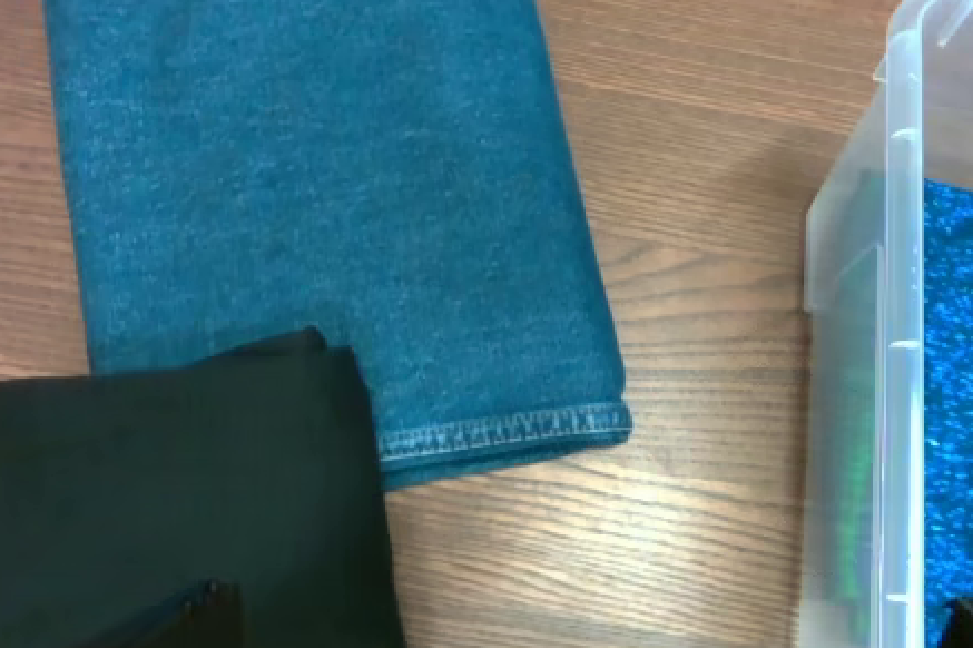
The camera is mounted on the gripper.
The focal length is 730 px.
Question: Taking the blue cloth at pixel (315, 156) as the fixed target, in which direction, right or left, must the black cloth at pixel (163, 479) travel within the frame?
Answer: right

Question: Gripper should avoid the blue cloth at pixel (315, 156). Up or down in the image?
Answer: down

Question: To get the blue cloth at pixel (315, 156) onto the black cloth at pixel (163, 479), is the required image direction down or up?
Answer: down

